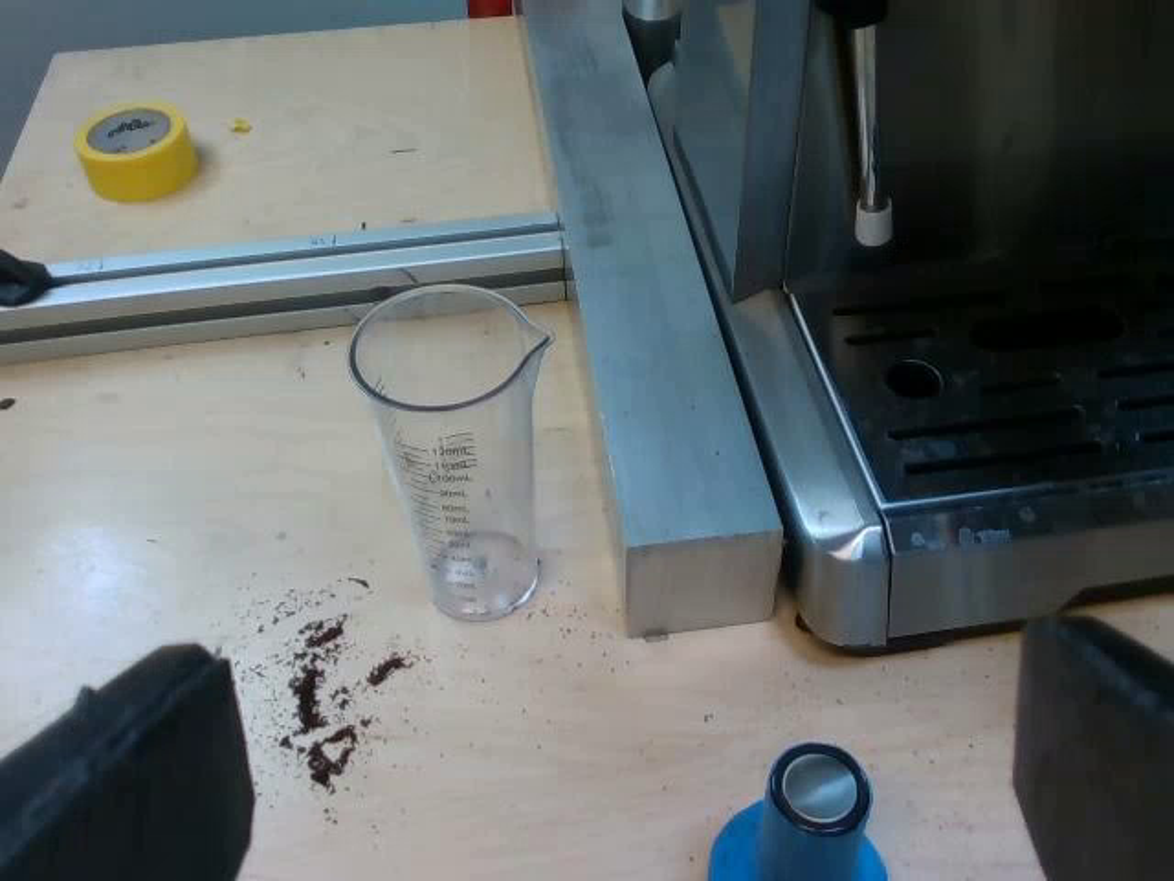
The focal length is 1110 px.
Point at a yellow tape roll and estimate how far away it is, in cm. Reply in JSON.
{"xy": [136, 151], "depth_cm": 56.8}
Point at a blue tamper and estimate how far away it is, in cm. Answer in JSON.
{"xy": [808, 817], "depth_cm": 27.0}
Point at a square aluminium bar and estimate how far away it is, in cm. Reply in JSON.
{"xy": [661, 368], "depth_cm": 40.8}
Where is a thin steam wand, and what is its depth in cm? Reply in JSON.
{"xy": [863, 129], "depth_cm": 37.5}
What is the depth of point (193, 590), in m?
0.412
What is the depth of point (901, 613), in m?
0.362
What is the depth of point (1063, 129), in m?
0.393
